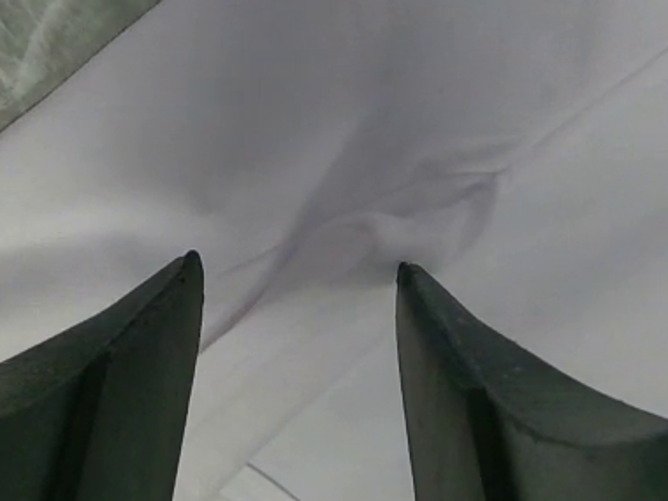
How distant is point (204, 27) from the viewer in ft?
0.483

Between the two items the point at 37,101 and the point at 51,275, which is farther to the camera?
the point at 51,275

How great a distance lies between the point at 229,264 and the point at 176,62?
5.8 cm

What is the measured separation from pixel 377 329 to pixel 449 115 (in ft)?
0.231

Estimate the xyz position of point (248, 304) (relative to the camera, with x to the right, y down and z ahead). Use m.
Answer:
(-0.024, 0.015, 0.195)

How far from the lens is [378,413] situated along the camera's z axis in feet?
0.752

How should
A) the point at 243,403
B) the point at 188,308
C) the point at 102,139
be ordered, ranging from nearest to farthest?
the point at 188,308 < the point at 102,139 < the point at 243,403

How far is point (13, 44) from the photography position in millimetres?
143

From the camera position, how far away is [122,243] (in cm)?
17.7

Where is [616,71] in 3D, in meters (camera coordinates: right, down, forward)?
(0.070, -0.045, 0.169)

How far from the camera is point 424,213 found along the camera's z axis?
18.6cm

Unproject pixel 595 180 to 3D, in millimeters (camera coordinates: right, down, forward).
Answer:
(71, -19, 188)

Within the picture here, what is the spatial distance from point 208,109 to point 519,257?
9.9 cm

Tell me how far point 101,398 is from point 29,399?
1.2cm

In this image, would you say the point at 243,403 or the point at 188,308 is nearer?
the point at 188,308

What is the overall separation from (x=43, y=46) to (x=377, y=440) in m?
0.161

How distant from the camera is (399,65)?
160mm

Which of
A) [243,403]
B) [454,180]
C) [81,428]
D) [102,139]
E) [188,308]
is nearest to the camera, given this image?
[81,428]

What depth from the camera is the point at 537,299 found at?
210mm

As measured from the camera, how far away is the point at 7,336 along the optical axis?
0.618ft

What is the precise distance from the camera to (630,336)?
0.743 feet

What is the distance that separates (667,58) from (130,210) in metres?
0.140

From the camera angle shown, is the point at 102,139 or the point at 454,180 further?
the point at 454,180
